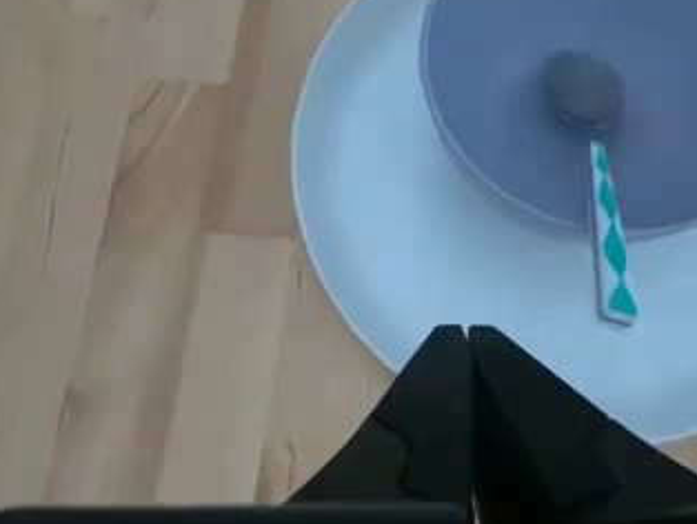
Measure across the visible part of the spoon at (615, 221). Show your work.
Actual size ≈ 12.8 cm
Endpoints: (573, 51), (638, 314)
Size in pixels = √((638 - 573)² + (314 - 51)²) = 271 px
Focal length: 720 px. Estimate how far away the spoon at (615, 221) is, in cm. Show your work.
Depth = focal length × actual size / size in pixels = 720 × 12.8 / 271 = 34.0 cm
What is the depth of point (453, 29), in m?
0.30
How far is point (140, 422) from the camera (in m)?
0.32
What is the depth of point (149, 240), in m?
0.34
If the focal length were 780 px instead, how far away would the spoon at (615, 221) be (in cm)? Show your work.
Depth = focal length × actual size / size in pixels = 780 × 12.8 / 271 = 36.8 cm
